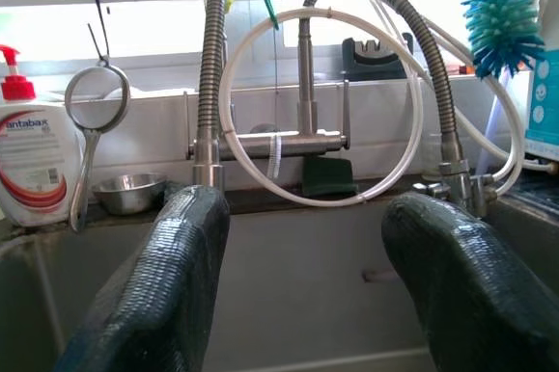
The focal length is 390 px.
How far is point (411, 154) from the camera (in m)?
0.469
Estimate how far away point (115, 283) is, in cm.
6.1
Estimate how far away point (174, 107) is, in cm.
47.3
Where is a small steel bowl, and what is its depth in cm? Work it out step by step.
Pixel: (131, 192)
Edges: (96, 197), (164, 192)
Size in the image = √((164 − 96)² + (197 − 192)²) = 68 px
Real size ≈ 7.3 cm
Distance from the camera = focal length × real size ÷ size in the image = 390 × 7.3 ÷ 68 = 41.9 cm
